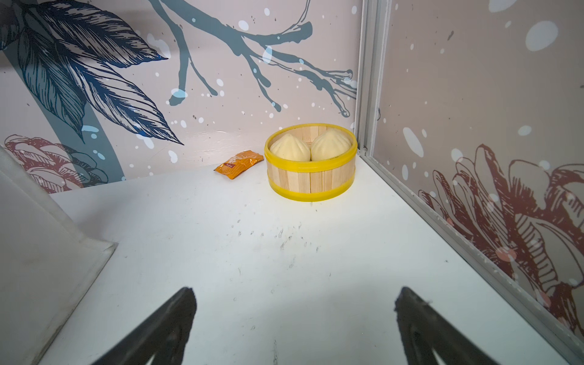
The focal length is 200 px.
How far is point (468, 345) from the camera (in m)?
0.061
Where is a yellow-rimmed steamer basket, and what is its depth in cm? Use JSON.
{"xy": [311, 176], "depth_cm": 31.4}
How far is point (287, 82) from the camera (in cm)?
48.3
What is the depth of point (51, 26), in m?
0.358
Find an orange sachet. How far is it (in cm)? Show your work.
Position in the image: (239, 163)
Edges: (222, 174), (257, 152)
Span in pixels = √((257 − 222)² + (174 − 152)²) = 41 px
True span ≈ 9.5 cm
Depth = focal length × true span ÷ span in pixels = 200 × 9.5 ÷ 41 = 46.3 cm
